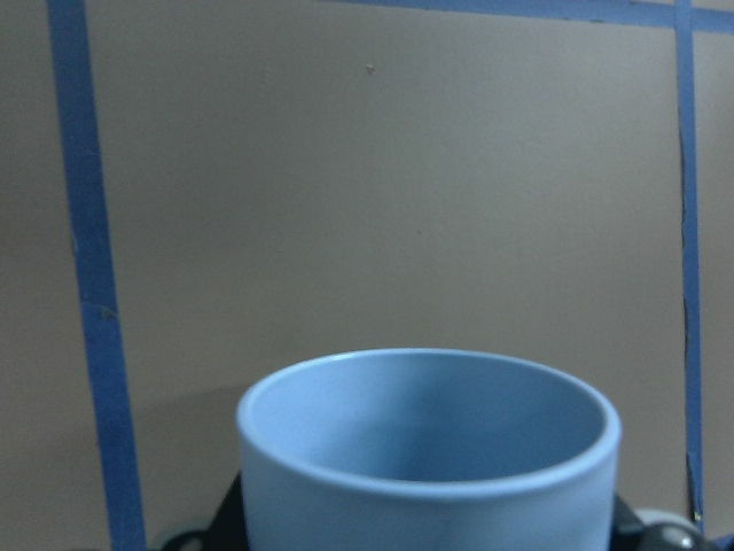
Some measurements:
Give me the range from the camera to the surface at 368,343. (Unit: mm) 185
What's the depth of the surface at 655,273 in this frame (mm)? 225
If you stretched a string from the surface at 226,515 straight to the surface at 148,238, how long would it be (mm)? 86
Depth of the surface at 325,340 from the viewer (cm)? 17.9
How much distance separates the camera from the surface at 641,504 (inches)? 9.1
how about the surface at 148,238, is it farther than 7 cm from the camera yes
